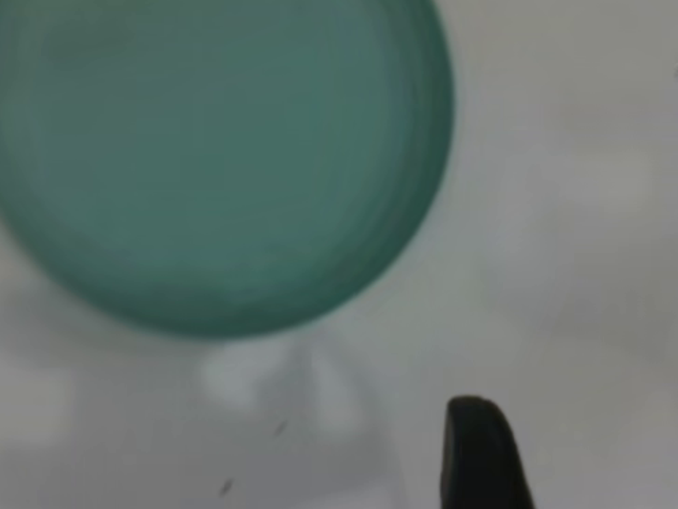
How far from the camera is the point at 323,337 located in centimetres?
36.3

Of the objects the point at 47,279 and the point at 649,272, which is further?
the point at 649,272

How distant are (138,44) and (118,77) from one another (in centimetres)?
1.7

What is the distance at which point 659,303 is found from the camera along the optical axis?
1.308 ft

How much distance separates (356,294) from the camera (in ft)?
1.202

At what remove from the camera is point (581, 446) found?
1.263 ft

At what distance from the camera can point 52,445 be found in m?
0.335

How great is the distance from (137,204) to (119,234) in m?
0.015

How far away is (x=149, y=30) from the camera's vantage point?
1.171ft

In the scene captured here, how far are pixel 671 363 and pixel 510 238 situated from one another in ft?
0.317

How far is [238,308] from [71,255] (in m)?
0.071

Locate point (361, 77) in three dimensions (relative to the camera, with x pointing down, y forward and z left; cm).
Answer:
(-7.9, 37.4, -1.0)

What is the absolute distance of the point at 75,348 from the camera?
34.1cm

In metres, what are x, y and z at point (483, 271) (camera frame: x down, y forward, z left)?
(0.008, 0.382, -0.066)

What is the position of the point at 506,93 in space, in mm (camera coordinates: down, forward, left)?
(-75, 393, -78)

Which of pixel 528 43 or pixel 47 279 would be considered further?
pixel 528 43

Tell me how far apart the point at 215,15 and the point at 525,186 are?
0.159 m

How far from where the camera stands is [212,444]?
0.349m

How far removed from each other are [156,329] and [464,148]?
160mm

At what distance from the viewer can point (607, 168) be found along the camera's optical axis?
1.313 feet
